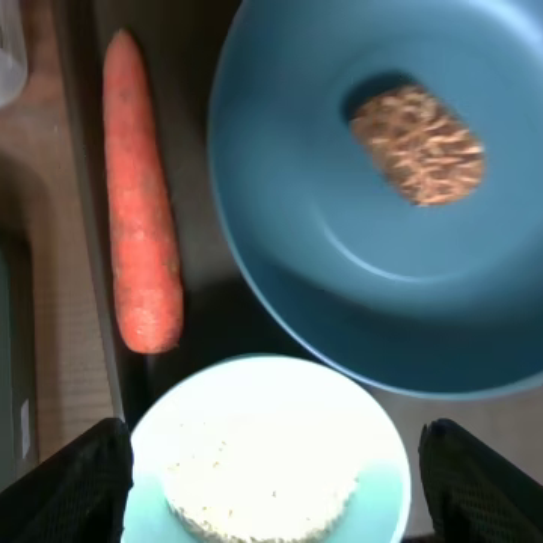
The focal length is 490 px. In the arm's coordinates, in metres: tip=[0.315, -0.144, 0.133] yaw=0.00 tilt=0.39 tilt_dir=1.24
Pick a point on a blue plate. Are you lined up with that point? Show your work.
Blue plate: pixel (454, 299)
Spot straight below the gripper: (237, 317)
Offset right in the image: about 0.107 m
Offset up in the image: about 0.008 m
Image right, in the arm's axes = (cos(yaw), sin(yaw)) = (cos(0.00), sin(0.00)) = (1.000, 0.000)
Image up, in the arm's axes = (-sin(yaw), cos(yaw)) = (0.000, 1.000)
Move = offset right * image right + offset up * image up = 0.107 * (1.000, 0.000) + 0.008 * (0.000, 1.000) = (0.107, 0.008) m
Goal = tip + move = (0.315, -0.144) + (0.107, 0.008) = (0.422, -0.136) m
Length of the move = sqrt(0.107^2 + 0.008^2) = 0.107 m
Lined up (within 0.02 m)? 0.107 >= 0.02, so no
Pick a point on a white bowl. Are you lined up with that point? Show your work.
White bowl: pixel (264, 386)
Spot straight below the gripper: (237, 317)
Offset right in the image: about 0.010 m
Offset up in the image: about -0.025 m
Image right, in the arm's axes = (cos(yaw), sin(yaw)) = (cos(0.00), sin(0.00)) = (1.000, 0.000)
Image up, in the arm's axes = (-sin(yaw), cos(yaw)) = (0.000, 1.000)
Move = offset right * image right + offset up * image up = 0.010 * (1.000, 0.000) + (-0.025) * (0.000, 1.000) = (0.010, -0.025) m
Goal = tip + move = (0.315, -0.144) + (0.010, -0.025) = (0.325, -0.169) m
Length of the move = sqrt(0.010^2 + (-0.025)^2) = 0.027 m
Lined up (within 0.02 m)? 0.027 >= 0.02, so no
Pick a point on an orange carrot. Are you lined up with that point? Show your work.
Orange carrot: pixel (141, 211)
Spot straight below the gripper: (237, 317)
Offset right in the image: about -0.041 m
Offset up in the image: about 0.048 m
Image right, in the arm's axes = (cos(yaw), sin(yaw)) = (cos(0.00), sin(0.00)) = (1.000, 0.000)
Image up, in the arm's axes = (-sin(yaw), cos(yaw)) = (0.000, 1.000)
Move = offset right * image right + offset up * image up = -0.041 * (1.000, 0.000) + 0.048 * (0.000, 1.000) = (-0.041, 0.048) m
Goal = tip + move = (0.315, -0.144) + (-0.041, 0.048) = (0.274, -0.096) m
Length of the move = sqrt((-0.041)^2 + 0.048^2) = 0.063 m
Lined up (within 0.02 m)? 0.063 >= 0.02, so no
